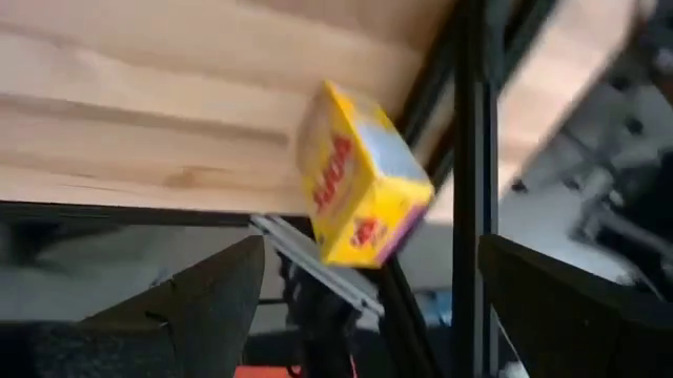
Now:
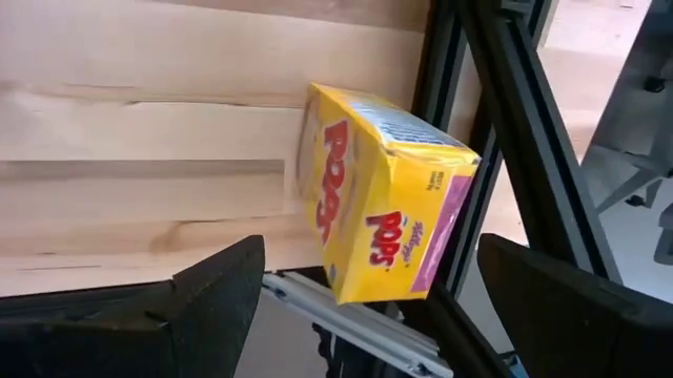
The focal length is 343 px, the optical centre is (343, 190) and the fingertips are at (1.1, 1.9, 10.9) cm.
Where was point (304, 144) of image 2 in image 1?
[309, 132]
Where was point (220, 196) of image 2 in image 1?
[230, 154]
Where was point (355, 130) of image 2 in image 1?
[357, 152]
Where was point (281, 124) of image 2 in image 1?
[289, 105]
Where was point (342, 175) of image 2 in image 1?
[340, 176]
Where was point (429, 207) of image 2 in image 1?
[394, 219]
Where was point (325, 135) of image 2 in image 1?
[331, 138]
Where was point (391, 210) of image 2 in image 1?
[371, 217]
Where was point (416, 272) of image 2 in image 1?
[377, 253]
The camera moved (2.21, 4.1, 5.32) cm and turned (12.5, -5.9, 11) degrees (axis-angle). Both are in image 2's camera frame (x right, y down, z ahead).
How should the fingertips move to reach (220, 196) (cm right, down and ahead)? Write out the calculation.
Match in image 1: (230, 154)
Lens distortion: small
With the camera's turn undone = (230, 154) rotated by (-12.5, 5.9, -11) degrees = (270, 247)
Shift in y = 247 − 196 = 51 px
Pixels from centre = 247 − 190 = 57 px
Depth = (focal length × move down − pixels from centre × move ahead) ÷ shift = (343 × 4.1 − 57 × 5.32) ÷ 51 = (1406.3 − 303.24) ÷ 51 = 1103.06 ÷ 51 = 21.6 cm
Right of the camera = (x − centre x) × depth ÷ focal length = (220 − 343) × 21.6 ÷ 343 = -7.7 cm
Down from the camera = (y − centre y) × depth ÷ focal length = (196 − 190) × 21.6 ÷ 343 = 0.4 cm
Offset = (right, down, depth) − fingertips = (-7.7, 0.4, 21.6) − (1.1, 1.9, 10.9) = (-8.8, -1.5, 10.7) cm
Is that point where the fingertips would close? no
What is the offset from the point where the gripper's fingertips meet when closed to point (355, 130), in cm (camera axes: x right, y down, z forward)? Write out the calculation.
Match in image 1: (357, 152)
Lens distortion: small
With the camera's turn undone = (357, 152) rotated by (-12.5, 5.9, -11) degrees = (392, 221)
Shift in y = 221 − 130 = 91 px
Pixels from centre = 221 − 190 = 31 px
Depth = (focal length × move down − pixels from centre × move ahead) ÷ shift = (343 × 4.1 − 31 × 5.32) ÷ 91 = (1406.3 − 164.92) ÷ 91 = 1241.38 ÷ 91 = 13.6 cm
Right of the camera = (x − centre x) × depth ÷ focal length = (355 − 343) × 13.6 ÷ 343 = 0.5 cm
Down from the camera = (y − centre y) × depth ÷ focal length = (130 − 190) × 13.6 ÷ 343 = -2.4 cm
Offset = (right, down, depth) − fingertips = (0.5, -2.4, 13.6) − (1.1, 1.9, 10.9) = (-0.6, -4.3, 2.7) cm
Is that point where the fingertips would close? no
